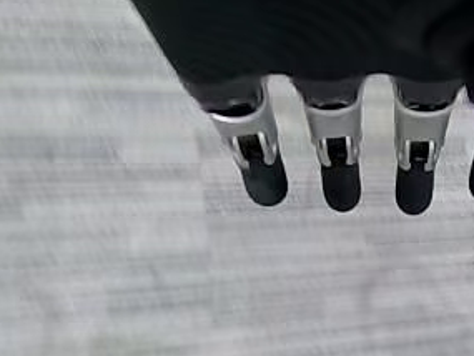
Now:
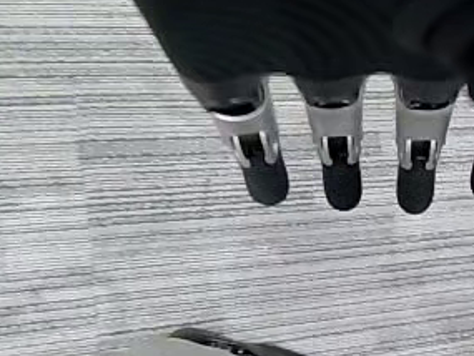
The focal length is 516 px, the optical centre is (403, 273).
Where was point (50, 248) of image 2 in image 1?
[168, 237]
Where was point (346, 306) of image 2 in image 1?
[435, 299]
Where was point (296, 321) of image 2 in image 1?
[390, 312]
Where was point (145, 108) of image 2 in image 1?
hidden
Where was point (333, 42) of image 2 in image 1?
on the gripper
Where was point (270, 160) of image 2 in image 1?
on the gripper
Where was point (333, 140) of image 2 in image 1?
on the gripper
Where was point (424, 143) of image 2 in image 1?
on the gripper
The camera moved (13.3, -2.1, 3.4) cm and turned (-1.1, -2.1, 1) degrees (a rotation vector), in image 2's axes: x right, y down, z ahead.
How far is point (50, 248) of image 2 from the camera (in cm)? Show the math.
Match in image 1: (168, 237)
Lens distortion: small
With the camera's turn undone = (168, 237) rotated by (1.1, 2.1, -1) degrees = (189, 232)
Disparity in x = 189 - 50 = 139 px
Pixels from centre = 189 - 403 = -214 px
Depth = (focal length × move right - pixels from centre × move ahead) / disparity = (516 × 13.3 - (-214) × 3.4) / 139 = (6862.8 - (-727.6)) / 139 = 7590.4 / 139 = 54.6 cm
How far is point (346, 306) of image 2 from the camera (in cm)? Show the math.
Match in image 1: (435, 299)
Lens distortion: small
With the camera's turn undone = (435, 299) rotated by (1.1, 2.1, -1) degrees = (454, 288)
Disparity in x = 454 - 346 = 108 px
Pixels from centre = 454 - 403 = 51 px
Depth = (focal length × move right - pixels from centre × move ahead) / disparity = (516 × 13.3 - 51 × 3.4) / 108 = (6862.8 - 173.4) / 108 = 6689.4 / 108 = 61.9 cm
